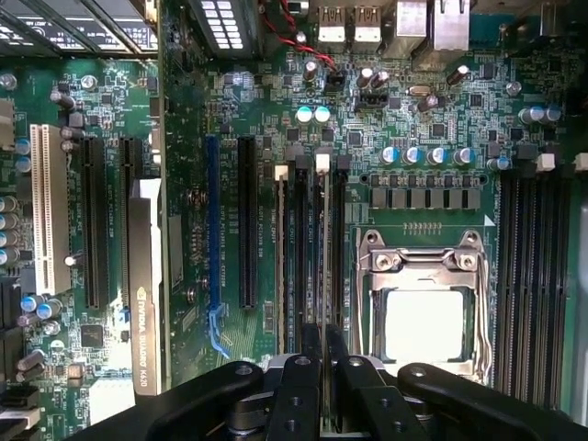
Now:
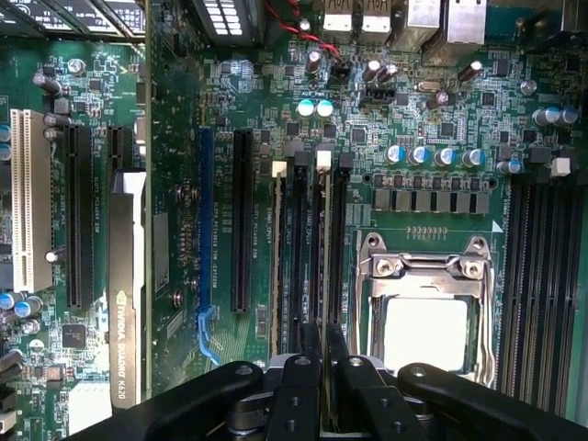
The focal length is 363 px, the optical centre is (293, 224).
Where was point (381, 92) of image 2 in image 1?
[375, 97]
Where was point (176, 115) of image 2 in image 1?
[186, 125]
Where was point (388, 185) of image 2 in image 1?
[384, 184]
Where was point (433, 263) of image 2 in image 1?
[429, 256]
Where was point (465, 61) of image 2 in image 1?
[452, 65]
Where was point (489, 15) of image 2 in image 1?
[473, 22]
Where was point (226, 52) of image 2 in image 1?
[228, 65]
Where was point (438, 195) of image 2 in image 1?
[432, 192]
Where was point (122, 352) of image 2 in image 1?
[143, 343]
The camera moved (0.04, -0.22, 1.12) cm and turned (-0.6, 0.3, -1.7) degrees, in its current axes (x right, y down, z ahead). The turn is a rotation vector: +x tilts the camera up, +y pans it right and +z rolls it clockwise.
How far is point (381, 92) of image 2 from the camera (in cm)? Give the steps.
In image 1: (375, 97)
Lens distortion: small
Corrected for the turn = (375, 97) rotated by (0.6, -0.3, 1.7) degrees = (377, 95)
Parallax in x = 377 - 381 = -4 px, too small to triangulate
Estimated depth ≈ 17.5 cm
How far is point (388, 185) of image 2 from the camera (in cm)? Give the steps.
In image 1: (384, 184)
Lens distortion: small
Corrected for the turn = (384, 184) rotated by (0.6, -0.3, 1.7) degrees = (383, 183)
Parallax in x = 383 - 388 = -5 px, too small to triangulate
Estimated depth ≈ 18.5 cm
